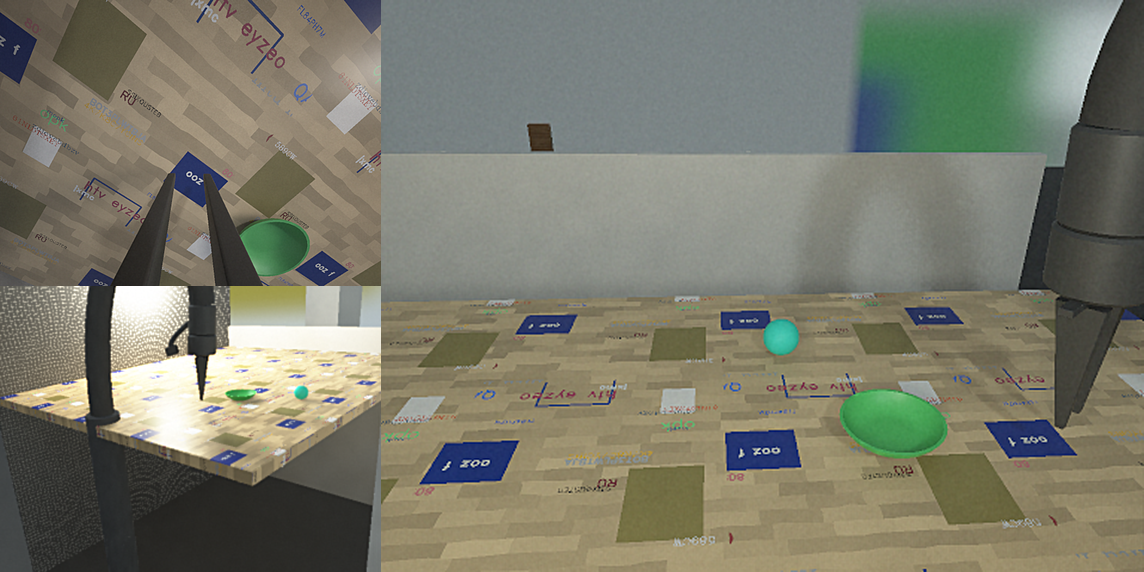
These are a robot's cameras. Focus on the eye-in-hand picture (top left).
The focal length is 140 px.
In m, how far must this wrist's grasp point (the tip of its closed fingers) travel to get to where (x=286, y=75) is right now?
0.135

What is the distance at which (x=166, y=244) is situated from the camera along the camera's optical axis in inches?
7.76

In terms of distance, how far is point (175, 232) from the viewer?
0.627 feet

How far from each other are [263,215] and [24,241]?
1.095 ft

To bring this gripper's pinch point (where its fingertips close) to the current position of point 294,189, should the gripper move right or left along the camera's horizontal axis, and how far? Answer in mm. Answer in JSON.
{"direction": "right", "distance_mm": 127}

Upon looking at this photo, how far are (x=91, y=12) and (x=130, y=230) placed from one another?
24.5 centimetres

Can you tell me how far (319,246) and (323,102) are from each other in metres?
0.198

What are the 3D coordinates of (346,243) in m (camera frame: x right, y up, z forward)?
(0.215, -0.138, 0.192)

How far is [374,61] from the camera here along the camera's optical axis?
0.131 m

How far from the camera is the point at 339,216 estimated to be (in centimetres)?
18.0

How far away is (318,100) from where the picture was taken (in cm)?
14.1

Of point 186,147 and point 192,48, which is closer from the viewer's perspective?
point 192,48

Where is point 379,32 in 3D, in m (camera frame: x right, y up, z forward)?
(0.169, 0.099, 0.125)

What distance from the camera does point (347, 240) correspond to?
0.191m

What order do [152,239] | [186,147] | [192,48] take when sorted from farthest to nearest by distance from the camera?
[186,147], [192,48], [152,239]

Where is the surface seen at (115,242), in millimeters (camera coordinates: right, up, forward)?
(-106, -140, 197)

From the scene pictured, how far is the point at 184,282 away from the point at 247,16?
347 mm

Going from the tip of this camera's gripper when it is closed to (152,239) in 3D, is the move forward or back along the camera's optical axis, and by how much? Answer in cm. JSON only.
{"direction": "back", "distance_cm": 7.1}

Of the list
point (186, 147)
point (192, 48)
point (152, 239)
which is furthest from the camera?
point (186, 147)

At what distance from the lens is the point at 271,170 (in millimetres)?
163

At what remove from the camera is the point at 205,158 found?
160mm

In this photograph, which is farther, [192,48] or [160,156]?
[160,156]

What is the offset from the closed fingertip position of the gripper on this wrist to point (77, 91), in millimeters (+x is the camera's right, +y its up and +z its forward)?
(-114, 83, 10)

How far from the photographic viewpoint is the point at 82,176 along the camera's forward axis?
16.9cm

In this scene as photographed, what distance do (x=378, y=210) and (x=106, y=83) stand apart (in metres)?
0.354

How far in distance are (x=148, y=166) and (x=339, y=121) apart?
0.699 feet
